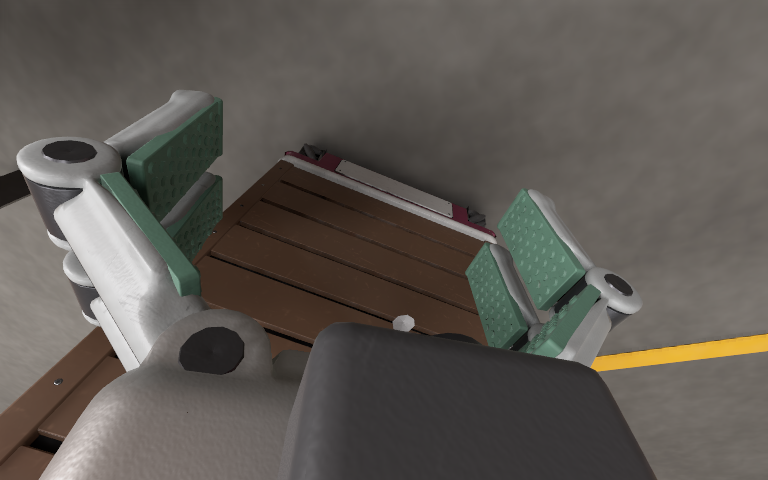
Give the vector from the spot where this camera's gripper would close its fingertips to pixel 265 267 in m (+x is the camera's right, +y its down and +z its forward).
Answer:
(-0.156, 0.053, 0.317)

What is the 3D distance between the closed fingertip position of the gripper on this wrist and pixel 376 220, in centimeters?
50.4

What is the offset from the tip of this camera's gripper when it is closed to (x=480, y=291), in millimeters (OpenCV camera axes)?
(48, 38, 8)

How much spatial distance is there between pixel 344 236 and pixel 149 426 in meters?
0.53

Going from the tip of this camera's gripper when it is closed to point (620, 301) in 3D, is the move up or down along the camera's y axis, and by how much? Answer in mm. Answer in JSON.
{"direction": "down", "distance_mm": 32}

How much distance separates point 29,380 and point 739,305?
319.4cm

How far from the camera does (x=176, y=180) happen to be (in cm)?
8.9

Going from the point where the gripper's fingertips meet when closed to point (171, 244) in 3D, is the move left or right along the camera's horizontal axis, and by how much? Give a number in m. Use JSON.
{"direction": "left", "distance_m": 0.032}

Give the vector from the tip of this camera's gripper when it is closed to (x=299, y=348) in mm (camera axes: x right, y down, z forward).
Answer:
(-90, 140, 243)

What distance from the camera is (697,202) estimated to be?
2.533ft

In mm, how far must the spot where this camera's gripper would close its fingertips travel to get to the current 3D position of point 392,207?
566

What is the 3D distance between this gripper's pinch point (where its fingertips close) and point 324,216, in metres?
0.47

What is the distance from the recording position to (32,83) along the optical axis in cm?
84.4

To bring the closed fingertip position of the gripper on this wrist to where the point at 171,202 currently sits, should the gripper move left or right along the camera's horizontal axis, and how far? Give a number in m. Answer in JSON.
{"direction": "left", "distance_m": 0.052}

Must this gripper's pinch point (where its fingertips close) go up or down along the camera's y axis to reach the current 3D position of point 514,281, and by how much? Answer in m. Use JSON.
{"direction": "down", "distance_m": 0.032}

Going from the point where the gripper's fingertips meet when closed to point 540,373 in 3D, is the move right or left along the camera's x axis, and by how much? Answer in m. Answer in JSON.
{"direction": "right", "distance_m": 0.022}

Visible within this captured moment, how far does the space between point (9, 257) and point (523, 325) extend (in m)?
1.87

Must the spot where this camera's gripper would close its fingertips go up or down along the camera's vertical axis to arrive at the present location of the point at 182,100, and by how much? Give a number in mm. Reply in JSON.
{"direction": "up", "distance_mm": 26}

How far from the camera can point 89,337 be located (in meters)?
0.31

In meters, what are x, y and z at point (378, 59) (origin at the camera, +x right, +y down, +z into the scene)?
(-0.012, -0.383, 0.700)
